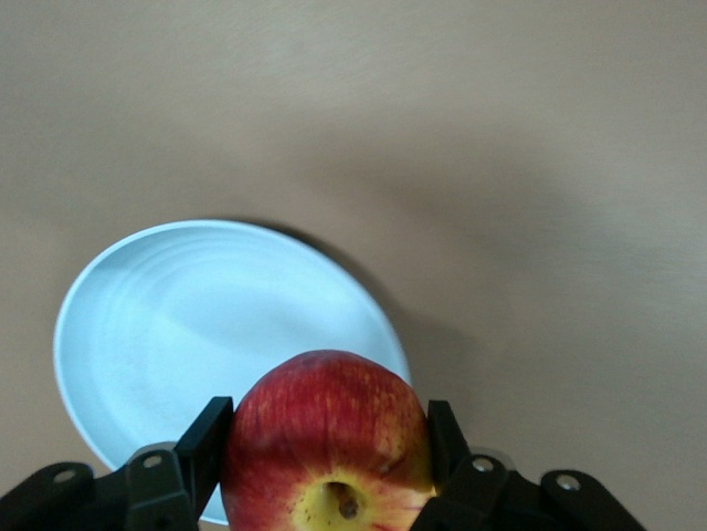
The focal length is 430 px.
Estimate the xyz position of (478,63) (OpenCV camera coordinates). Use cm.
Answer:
(5.6, -9.5, 19.7)

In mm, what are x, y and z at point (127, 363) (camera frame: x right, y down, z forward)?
(-138, 56, 257)

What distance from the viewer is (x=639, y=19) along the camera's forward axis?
185 mm

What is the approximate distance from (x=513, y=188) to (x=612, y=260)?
0.216ft

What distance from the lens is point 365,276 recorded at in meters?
0.236

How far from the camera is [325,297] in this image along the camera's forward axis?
0.756 feet

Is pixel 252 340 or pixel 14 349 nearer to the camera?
pixel 252 340

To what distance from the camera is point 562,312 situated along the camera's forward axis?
233mm

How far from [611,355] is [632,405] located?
0.037 m

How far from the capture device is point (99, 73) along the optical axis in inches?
8.37

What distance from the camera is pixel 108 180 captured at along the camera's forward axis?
0.231 metres

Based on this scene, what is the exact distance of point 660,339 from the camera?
0.766ft

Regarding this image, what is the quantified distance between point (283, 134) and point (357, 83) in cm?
4.4

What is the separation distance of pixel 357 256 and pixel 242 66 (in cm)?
11.0

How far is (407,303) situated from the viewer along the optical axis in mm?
239

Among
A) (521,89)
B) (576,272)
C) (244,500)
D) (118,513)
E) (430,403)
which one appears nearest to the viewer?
(118,513)

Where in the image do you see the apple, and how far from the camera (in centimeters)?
(326, 431), 11.9 centimeters

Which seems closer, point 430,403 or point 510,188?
point 430,403
